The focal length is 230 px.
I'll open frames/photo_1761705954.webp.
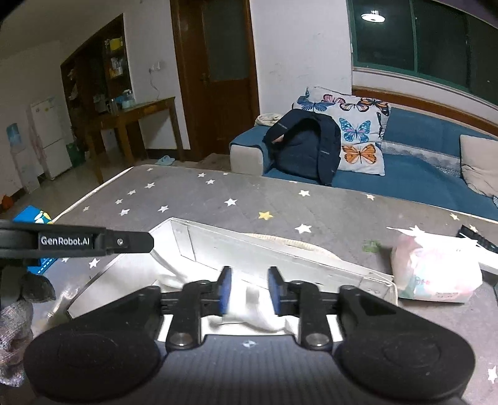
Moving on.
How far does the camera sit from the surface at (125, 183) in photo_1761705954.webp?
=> 24 inches
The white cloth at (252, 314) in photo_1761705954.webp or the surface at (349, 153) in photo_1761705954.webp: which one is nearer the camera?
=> the white cloth at (252, 314) in photo_1761705954.webp
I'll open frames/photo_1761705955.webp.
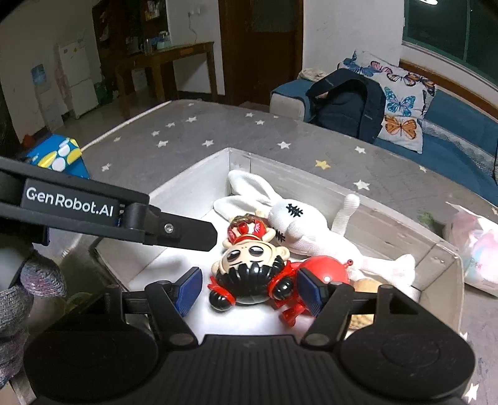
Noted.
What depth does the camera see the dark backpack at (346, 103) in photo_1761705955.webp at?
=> 39 inches
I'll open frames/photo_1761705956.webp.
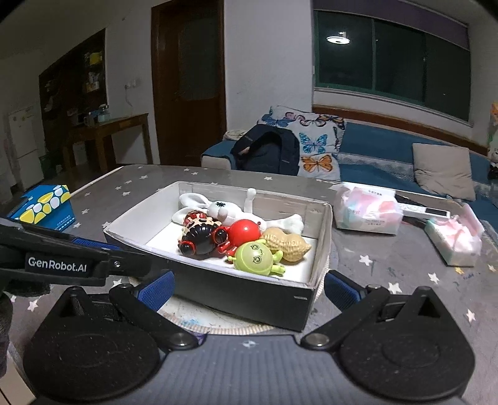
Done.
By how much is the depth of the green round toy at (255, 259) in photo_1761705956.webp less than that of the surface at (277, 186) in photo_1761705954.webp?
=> 9 inches
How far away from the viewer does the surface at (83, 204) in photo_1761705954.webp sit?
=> 21 inches
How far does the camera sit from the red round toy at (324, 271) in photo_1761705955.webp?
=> 7 inches
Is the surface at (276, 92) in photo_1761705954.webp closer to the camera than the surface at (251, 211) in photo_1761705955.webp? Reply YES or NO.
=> NO
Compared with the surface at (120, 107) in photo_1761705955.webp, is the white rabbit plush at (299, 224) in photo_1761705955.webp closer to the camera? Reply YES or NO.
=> YES
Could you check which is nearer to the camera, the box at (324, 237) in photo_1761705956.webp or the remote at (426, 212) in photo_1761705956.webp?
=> the box
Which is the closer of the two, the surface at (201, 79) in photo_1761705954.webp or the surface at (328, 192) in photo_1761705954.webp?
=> the surface at (328, 192) in photo_1761705954.webp
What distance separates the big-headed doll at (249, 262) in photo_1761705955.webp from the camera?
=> 7 inches
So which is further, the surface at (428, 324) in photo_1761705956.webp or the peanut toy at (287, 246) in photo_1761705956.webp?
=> the peanut toy at (287, 246) in photo_1761705956.webp
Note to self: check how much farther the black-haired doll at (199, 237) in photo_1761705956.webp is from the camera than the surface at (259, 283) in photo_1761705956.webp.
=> 4 inches
